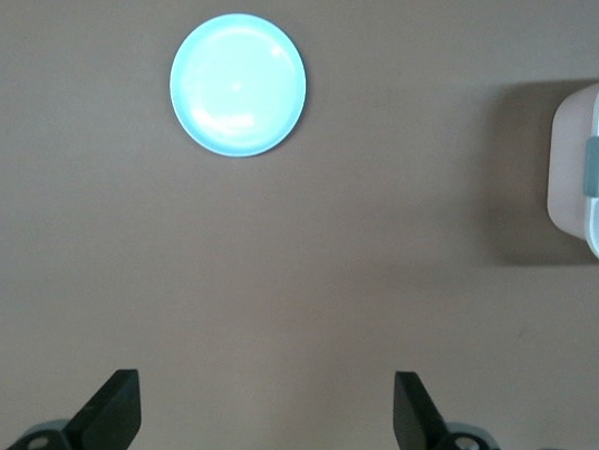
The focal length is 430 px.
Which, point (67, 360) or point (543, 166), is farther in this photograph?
point (67, 360)

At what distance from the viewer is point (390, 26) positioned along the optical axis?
0.586 m

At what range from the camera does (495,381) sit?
0.661 meters

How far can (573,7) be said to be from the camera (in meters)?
0.576

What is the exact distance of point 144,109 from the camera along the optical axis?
61.0 cm

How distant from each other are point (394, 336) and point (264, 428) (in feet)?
0.834

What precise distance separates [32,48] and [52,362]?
1.549 ft

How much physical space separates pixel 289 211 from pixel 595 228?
373 millimetres

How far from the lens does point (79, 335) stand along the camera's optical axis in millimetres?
665

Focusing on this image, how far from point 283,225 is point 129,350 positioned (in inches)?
12.35

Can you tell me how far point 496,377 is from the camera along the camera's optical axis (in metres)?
0.660

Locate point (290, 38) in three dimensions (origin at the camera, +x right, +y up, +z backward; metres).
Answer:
(-0.012, 0.254, -0.591)

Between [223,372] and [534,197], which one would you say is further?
[223,372]

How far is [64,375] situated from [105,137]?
0.384 meters

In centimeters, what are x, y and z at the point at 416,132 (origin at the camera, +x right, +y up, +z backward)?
(16.3, 12.9, -60.6)

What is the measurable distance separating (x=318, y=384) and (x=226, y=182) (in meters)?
0.340

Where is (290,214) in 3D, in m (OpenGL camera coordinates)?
(-0.013, 0.014, -0.628)

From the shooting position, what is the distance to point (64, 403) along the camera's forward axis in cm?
68.5

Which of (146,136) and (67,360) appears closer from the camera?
(146,136)

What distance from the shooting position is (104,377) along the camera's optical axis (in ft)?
2.217

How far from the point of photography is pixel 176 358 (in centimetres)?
66.7
